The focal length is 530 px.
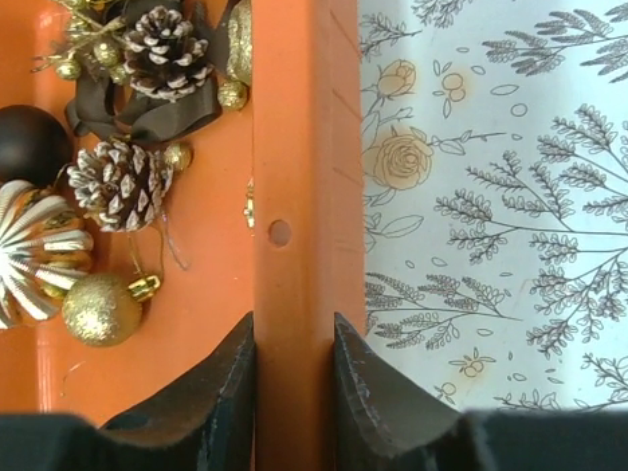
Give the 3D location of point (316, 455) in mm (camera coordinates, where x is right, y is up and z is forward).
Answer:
(0, -47, 110)

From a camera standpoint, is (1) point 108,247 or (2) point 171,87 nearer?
(2) point 171,87

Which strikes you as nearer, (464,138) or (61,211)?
(464,138)

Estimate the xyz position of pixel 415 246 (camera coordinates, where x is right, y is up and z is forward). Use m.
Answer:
(0.047, -0.005, 0.246)

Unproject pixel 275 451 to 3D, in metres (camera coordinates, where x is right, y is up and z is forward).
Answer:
(-0.008, -0.047, 0.112)

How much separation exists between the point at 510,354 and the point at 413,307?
0.151 feet

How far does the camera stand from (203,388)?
0.290ft

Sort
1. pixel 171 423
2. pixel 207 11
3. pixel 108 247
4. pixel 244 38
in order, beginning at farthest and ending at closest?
pixel 108 247, pixel 207 11, pixel 244 38, pixel 171 423

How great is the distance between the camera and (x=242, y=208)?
24.6cm

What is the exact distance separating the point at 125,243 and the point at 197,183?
5.4 centimetres

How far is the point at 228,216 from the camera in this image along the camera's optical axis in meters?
0.249

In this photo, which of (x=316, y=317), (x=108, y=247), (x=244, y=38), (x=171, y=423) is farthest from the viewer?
(x=108, y=247)

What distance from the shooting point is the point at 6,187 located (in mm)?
256

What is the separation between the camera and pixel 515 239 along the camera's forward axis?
0.758ft

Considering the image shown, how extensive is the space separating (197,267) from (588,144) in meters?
0.183

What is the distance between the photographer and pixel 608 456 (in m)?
0.031

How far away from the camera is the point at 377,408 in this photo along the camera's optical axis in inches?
3.13

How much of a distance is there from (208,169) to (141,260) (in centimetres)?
6.1

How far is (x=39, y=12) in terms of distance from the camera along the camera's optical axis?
0.307 meters

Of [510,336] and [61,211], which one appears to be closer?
[510,336]

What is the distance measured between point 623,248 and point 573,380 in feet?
0.190

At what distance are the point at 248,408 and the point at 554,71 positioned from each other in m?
0.200

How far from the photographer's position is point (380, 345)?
0.249 m
